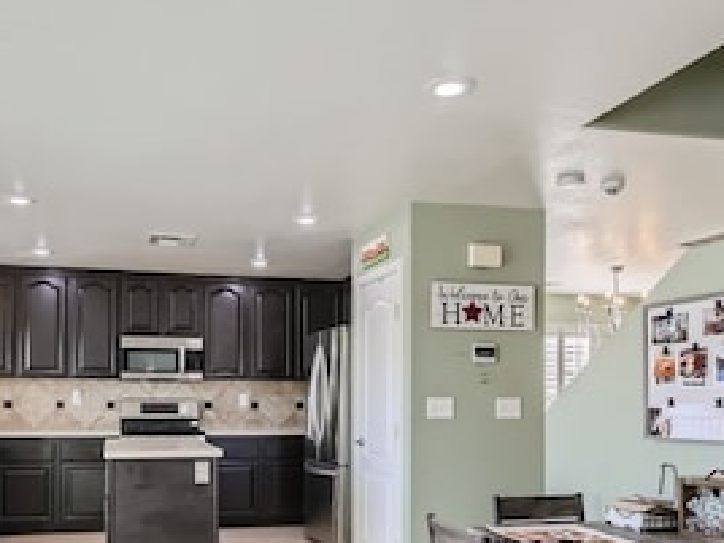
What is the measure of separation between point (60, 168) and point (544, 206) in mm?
2922

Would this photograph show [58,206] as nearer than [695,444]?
No

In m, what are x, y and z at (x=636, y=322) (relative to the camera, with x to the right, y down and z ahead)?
(1.06, 0.23, 3.04)

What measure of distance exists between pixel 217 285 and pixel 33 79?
4243 mm

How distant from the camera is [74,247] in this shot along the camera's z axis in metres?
5.72

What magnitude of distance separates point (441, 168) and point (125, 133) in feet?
5.38

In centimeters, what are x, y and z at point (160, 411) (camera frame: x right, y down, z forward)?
(-189, 132, 646)

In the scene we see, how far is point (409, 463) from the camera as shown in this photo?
14.5 ft

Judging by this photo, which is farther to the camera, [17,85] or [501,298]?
[501,298]

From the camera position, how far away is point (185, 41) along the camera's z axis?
2.53 m

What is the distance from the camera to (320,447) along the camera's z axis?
231 inches

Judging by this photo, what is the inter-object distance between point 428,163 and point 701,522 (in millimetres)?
2155

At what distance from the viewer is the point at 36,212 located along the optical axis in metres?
4.61

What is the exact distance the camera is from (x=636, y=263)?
7243 mm

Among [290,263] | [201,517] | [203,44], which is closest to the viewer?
[203,44]

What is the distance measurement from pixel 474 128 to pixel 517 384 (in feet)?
6.33

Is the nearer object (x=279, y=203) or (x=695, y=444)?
(x=695, y=444)

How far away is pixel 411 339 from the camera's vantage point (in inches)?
179

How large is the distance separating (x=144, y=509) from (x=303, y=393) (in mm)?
3301

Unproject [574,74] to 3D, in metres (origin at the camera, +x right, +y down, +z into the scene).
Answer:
(0.74, -0.68, 2.91)

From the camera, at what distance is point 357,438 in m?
5.31

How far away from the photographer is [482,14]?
246cm

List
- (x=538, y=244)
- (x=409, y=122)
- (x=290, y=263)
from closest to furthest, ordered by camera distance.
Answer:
(x=409, y=122) < (x=538, y=244) < (x=290, y=263)
